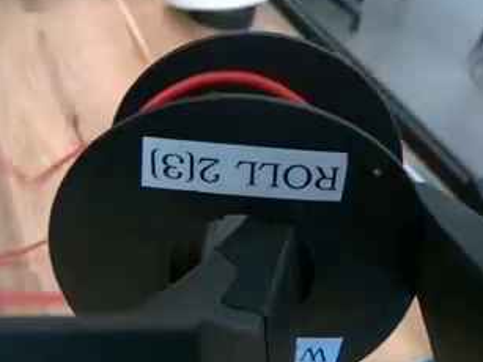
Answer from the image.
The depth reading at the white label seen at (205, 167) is 3.4 inches.
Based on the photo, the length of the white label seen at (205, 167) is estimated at 1.4 inches.
